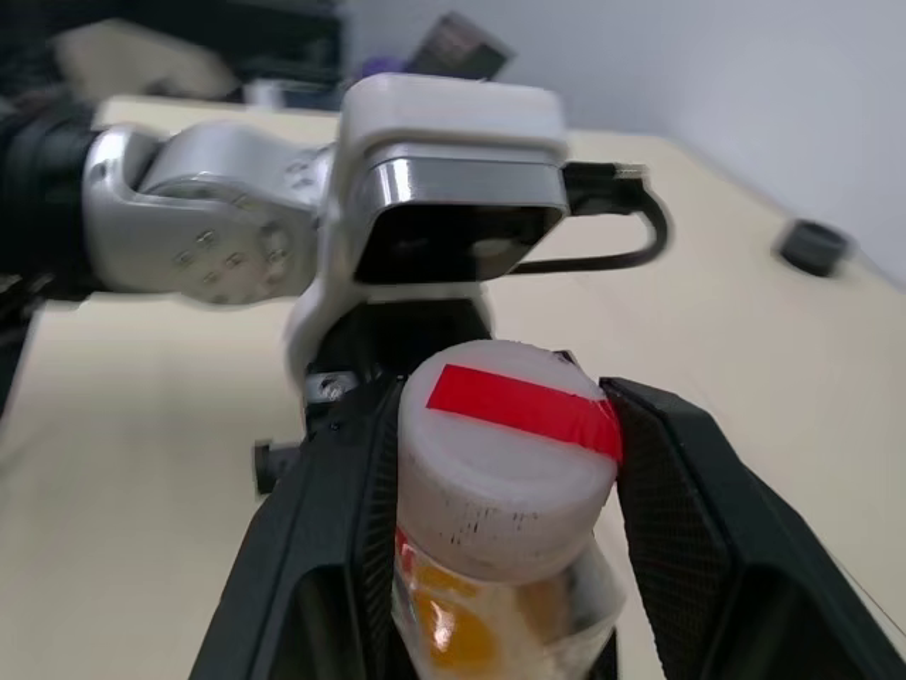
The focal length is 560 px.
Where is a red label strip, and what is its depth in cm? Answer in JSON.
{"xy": [545, 411], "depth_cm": 9.1}
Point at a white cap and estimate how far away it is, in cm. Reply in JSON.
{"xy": [501, 502], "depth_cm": 8.1}
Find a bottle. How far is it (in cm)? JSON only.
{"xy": [507, 591], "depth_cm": 9.6}
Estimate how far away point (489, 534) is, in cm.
8.5
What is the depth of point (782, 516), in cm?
6.4
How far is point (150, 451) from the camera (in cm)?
26.3
